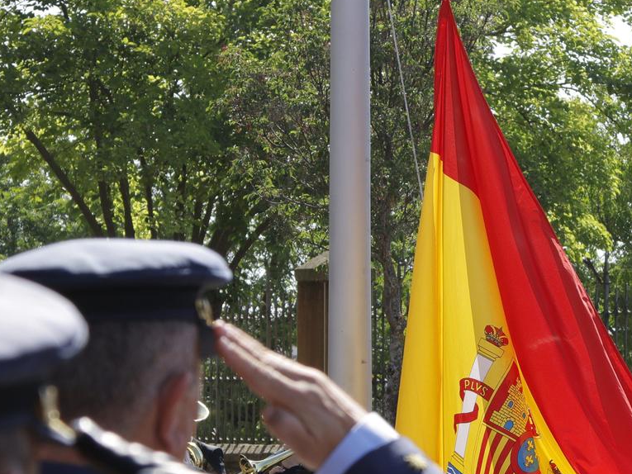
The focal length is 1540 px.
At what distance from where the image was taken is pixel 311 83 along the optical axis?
629 inches

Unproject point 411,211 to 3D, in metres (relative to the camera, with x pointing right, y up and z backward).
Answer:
(0.96, 0.25, -15.53)

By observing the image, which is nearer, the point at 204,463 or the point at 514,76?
the point at 204,463

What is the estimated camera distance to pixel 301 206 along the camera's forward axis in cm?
1728

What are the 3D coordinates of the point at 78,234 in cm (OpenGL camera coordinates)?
(-494, 2, -3300)

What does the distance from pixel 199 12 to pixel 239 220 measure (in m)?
4.58

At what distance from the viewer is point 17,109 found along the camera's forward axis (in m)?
20.0

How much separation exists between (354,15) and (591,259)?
659 inches

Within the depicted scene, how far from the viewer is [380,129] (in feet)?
46.1

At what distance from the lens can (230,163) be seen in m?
21.5

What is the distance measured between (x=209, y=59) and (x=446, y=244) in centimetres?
1359

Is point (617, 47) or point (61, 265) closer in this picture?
point (61, 265)

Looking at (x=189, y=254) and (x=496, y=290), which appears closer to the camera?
(x=189, y=254)

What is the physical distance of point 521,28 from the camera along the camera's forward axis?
18623mm

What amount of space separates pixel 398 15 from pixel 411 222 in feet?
7.78

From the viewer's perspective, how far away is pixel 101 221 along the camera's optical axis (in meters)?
24.1

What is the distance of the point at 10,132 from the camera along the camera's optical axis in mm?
20565

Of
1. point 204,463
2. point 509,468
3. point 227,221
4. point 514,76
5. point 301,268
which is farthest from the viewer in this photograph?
point 227,221

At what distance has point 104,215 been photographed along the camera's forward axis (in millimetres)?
22874

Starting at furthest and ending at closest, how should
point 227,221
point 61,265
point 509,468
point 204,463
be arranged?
point 227,221
point 509,468
point 204,463
point 61,265

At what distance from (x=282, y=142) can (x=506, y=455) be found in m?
10.3

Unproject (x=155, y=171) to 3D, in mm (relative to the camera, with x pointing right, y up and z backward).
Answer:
(-2227, 906, -22022)

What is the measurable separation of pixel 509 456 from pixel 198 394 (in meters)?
4.10
